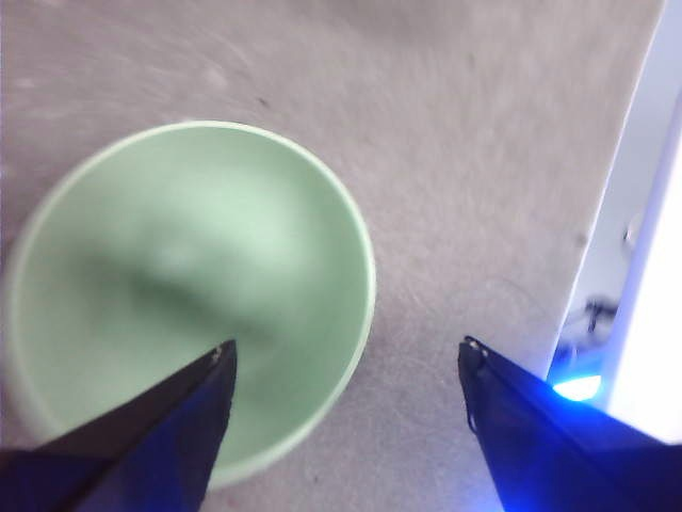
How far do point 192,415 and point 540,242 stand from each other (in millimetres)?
301

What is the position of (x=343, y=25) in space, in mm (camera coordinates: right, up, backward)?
(-4, 179, -377)

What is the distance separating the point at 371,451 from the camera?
9.4cm

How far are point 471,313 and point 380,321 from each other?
0.060m

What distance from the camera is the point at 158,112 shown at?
35.0cm

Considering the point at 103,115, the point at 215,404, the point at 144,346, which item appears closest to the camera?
the point at 215,404

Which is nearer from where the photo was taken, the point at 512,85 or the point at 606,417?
the point at 606,417

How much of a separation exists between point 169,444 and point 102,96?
1.137 ft

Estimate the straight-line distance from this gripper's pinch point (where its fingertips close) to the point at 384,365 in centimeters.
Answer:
17.9

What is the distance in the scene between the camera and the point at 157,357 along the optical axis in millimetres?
263

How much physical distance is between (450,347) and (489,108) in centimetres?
18.5

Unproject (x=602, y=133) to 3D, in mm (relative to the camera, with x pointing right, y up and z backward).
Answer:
(192, 93, -369)

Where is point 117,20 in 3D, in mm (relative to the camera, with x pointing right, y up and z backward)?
(-177, 181, -373)

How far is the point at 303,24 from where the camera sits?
374 mm

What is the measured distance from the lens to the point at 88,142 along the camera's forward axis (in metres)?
0.341

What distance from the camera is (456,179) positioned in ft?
1.138

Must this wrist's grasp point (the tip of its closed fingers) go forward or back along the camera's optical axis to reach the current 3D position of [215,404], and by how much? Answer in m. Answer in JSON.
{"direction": "back", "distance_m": 0.037}

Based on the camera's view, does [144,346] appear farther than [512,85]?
No

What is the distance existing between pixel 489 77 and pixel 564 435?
1.178ft

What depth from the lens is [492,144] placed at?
358 millimetres

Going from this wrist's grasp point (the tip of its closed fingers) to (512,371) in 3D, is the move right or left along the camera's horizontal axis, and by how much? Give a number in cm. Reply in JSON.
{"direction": "right", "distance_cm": 3.1}

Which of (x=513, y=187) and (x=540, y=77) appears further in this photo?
(x=540, y=77)

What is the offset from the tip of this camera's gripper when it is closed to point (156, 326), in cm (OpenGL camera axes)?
(-10.8, -1.2, -13.9)

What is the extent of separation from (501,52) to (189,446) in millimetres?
389

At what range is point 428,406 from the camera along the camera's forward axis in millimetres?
301

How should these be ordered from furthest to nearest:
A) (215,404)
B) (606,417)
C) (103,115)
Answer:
(103,115) > (215,404) > (606,417)

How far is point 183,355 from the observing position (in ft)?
0.885
